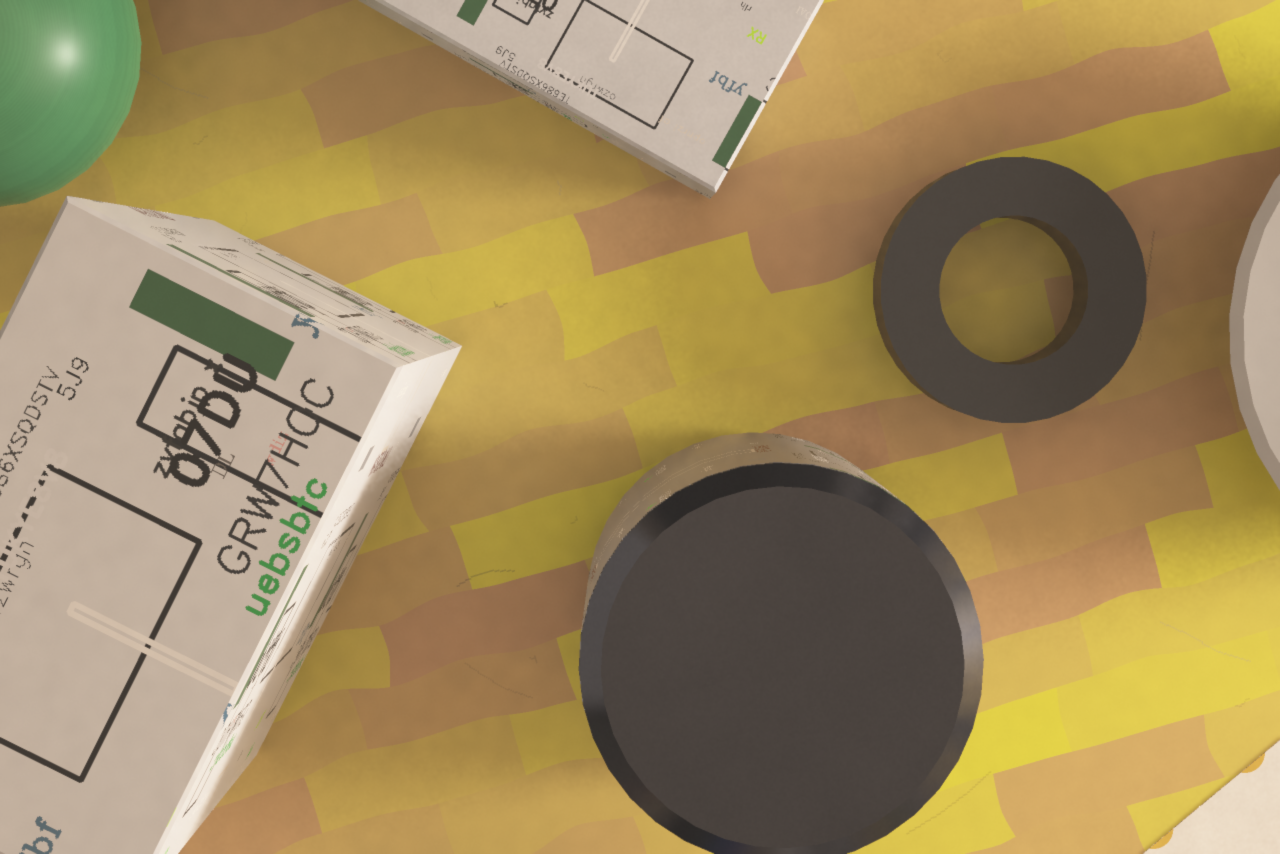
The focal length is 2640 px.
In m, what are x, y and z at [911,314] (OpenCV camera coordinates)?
(0.058, -0.024, 0.565)

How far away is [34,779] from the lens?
433mm

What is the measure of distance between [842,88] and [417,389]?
13.7 centimetres

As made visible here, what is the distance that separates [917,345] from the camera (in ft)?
1.86

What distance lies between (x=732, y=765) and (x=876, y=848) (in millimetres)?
122

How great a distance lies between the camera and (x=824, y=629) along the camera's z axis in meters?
0.48

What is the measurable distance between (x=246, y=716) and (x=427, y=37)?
0.17 m

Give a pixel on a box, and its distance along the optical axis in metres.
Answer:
(177, 511), 0.431 metres

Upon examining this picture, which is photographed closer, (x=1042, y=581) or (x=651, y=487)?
(x=651, y=487)

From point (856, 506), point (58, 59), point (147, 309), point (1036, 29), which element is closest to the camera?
point (147, 309)

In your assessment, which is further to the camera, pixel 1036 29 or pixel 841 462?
pixel 1036 29

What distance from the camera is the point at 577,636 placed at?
58.8 cm

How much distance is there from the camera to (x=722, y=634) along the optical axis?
47.7 cm

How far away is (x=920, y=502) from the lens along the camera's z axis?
1.925ft

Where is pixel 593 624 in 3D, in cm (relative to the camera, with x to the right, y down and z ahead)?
(-0.8, 3.6, 47.9)

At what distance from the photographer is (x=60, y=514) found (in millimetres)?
431

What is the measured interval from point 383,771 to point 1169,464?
188 mm

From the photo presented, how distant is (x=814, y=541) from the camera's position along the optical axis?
47.7cm
